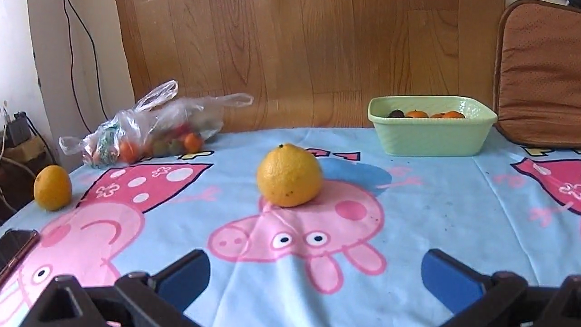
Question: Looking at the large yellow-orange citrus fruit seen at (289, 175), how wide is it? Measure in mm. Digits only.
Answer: 63

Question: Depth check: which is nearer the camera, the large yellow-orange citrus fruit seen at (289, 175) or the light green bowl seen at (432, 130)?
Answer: large yellow-orange citrus fruit

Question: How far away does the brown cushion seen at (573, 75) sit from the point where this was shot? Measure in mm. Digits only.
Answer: 471

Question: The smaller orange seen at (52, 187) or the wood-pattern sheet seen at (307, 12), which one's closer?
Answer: smaller orange

